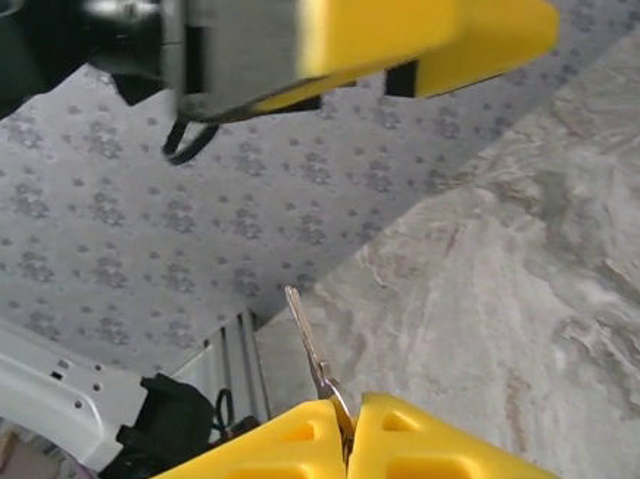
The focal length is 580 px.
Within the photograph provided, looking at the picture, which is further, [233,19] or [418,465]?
[233,19]

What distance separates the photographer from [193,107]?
16.5 centimetres

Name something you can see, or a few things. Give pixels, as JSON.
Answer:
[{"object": "key", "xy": [308, 337]}]

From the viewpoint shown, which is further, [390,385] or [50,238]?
[50,238]

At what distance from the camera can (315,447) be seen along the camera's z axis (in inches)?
3.00

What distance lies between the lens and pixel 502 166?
65.9 centimetres

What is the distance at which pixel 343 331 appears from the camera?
63.0cm

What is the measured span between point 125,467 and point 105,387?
0.063 meters

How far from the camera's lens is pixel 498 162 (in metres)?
0.672

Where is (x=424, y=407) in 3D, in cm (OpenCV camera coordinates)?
(8.7, 14.0, 48.1)

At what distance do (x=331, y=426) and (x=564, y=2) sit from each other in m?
0.797

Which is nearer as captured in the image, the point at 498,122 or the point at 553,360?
the point at 553,360

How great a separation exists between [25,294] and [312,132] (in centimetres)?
41.4

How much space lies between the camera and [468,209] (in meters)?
0.642

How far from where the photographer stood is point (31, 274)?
2.378ft

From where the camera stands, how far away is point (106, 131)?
0.676 meters

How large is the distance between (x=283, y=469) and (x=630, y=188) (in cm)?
52.3

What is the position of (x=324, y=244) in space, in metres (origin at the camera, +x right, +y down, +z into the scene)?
(0.007, 0.007, 0.796)
